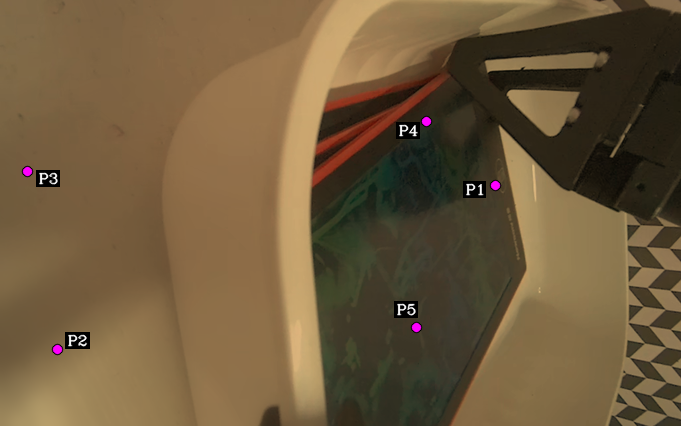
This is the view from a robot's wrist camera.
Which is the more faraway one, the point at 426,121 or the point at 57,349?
point at 426,121
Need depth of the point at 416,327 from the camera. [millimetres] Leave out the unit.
176
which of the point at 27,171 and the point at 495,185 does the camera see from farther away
point at 495,185
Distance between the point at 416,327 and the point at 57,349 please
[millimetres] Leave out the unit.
121
